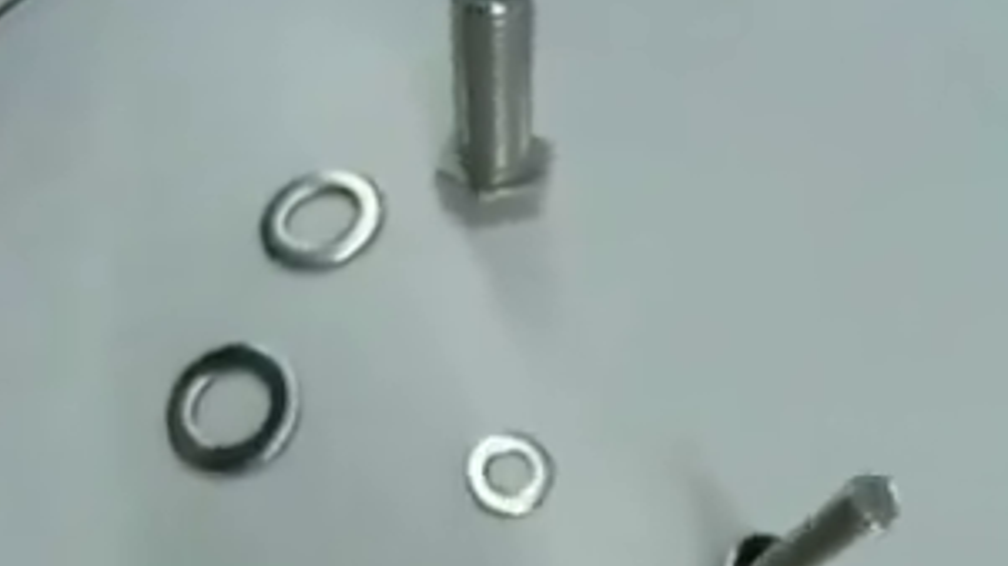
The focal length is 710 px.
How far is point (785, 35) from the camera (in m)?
0.245
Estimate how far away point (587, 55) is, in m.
0.234
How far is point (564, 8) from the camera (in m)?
0.249
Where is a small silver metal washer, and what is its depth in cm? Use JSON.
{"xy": [524, 500], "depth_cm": 15.8}
